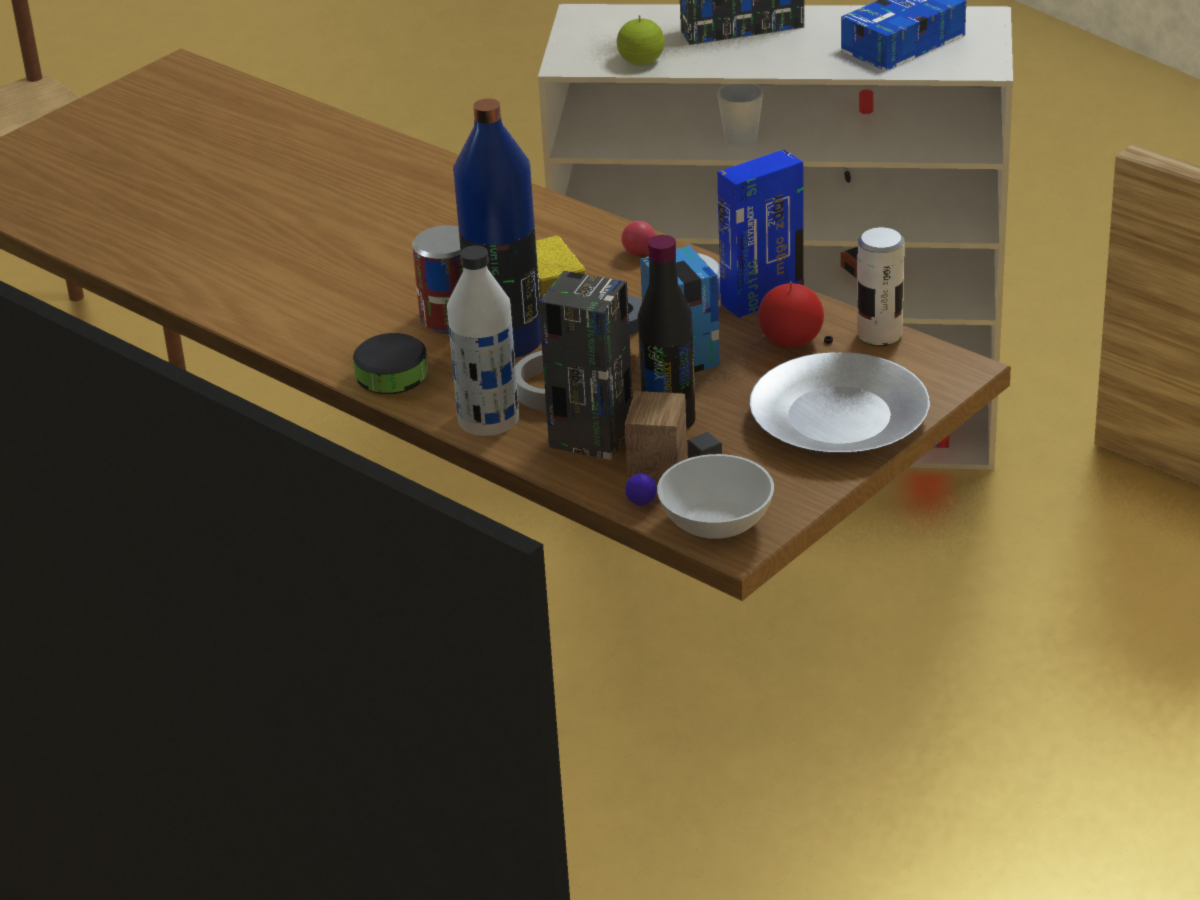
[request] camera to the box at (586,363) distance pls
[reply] ~279 cm
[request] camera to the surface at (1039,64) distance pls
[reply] ~549 cm
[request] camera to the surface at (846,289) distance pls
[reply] ~423 cm
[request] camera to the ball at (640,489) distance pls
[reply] ~276 cm
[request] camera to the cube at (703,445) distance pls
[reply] ~282 cm
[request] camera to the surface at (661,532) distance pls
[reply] ~274 cm
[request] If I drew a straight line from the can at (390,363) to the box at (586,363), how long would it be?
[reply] ~29 cm
